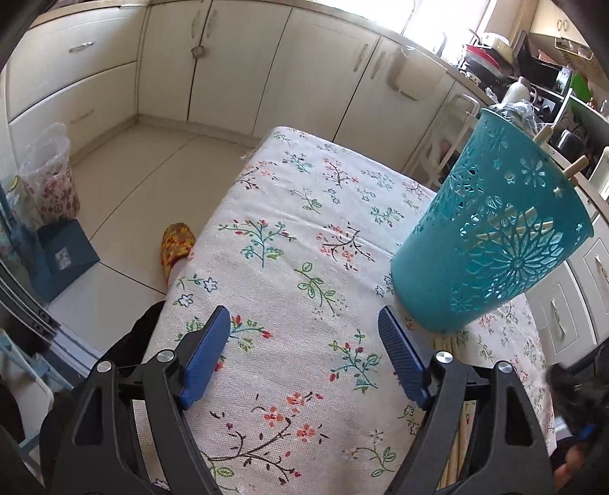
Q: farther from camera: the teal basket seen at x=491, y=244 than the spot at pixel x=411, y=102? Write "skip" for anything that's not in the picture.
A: no
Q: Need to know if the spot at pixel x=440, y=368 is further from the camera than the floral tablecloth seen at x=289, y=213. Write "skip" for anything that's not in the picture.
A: no
